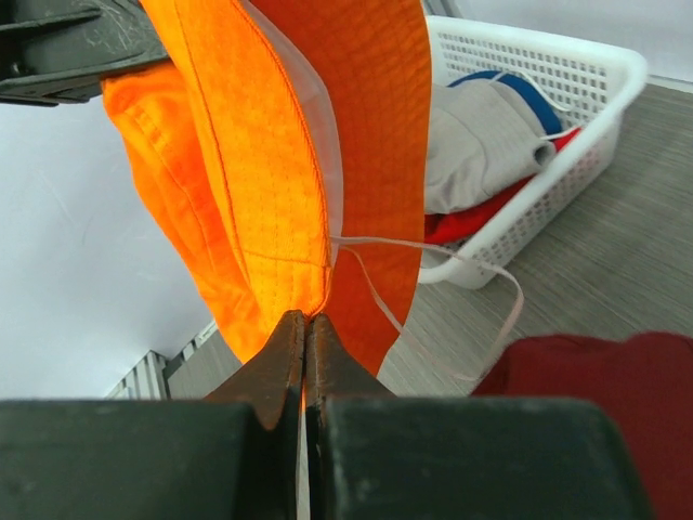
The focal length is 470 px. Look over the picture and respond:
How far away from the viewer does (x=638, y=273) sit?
41.6cm

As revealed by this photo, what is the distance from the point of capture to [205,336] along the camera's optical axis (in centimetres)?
74.3

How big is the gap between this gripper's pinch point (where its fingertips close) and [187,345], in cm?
69.4

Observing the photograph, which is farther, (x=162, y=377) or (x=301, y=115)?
(x=162, y=377)

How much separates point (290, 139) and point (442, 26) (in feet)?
1.781

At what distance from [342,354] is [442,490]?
7.3cm

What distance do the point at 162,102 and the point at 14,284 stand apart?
2.012 feet

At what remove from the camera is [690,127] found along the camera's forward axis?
0.457m

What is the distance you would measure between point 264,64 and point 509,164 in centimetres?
31.6

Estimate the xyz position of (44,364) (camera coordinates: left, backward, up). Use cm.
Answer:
(49.4, -72.6, -17.1)

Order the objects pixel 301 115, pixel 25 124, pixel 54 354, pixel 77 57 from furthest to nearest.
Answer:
pixel 54 354, pixel 25 124, pixel 77 57, pixel 301 115

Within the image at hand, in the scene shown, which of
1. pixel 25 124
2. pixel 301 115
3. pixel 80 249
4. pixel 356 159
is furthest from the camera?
pixel 80 249

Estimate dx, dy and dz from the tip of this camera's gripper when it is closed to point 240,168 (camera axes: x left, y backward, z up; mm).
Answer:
(20, -1, 49)

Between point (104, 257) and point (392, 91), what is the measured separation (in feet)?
2.117

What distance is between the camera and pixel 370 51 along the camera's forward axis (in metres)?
0.157

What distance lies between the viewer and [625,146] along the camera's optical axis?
48.3cm

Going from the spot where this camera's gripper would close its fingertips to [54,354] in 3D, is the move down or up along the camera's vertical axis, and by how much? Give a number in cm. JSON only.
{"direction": "down", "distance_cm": 13.5}

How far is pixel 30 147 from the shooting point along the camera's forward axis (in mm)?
567

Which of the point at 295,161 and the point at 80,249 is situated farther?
the point at 80,249

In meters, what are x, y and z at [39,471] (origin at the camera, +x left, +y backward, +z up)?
(0.021, -0.030, -0.014)

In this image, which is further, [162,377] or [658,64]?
[162,377]

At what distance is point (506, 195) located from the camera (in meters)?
0.430

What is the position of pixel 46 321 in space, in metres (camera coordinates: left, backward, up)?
(0.467, -0.691, -0.095)

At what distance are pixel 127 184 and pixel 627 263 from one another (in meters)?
0.609

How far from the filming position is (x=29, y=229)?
0.613 m

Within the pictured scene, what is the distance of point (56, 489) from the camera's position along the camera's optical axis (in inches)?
1.15

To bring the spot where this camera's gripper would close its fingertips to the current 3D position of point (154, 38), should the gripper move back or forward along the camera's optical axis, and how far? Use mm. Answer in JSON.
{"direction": "forward", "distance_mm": 36}
